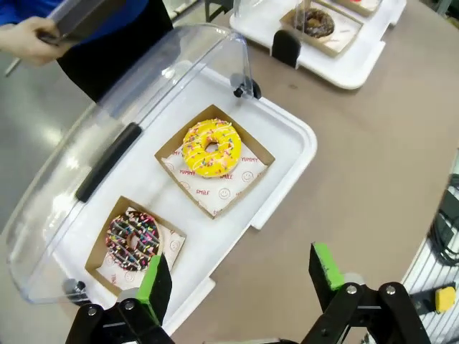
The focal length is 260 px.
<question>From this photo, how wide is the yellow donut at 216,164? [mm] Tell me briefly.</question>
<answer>Just about 89 millimeters.</answer>
